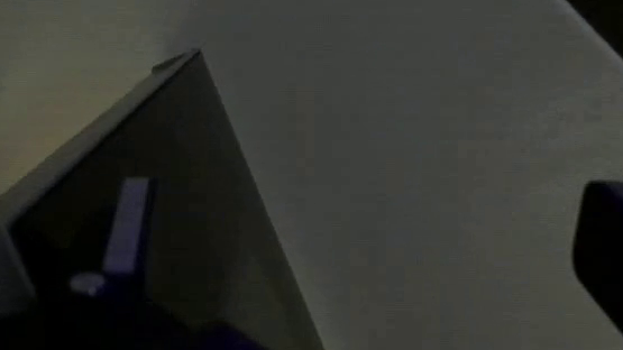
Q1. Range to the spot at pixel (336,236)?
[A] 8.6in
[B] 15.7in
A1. B

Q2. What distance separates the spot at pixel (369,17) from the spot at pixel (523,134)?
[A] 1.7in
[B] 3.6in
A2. B

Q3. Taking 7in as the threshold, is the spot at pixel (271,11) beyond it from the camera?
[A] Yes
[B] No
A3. A

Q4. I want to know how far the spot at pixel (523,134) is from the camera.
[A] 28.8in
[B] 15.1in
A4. B

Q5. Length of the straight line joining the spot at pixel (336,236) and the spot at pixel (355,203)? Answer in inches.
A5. 0.8in

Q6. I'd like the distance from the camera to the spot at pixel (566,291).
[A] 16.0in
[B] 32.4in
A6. A

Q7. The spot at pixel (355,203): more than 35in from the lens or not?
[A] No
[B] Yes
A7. A

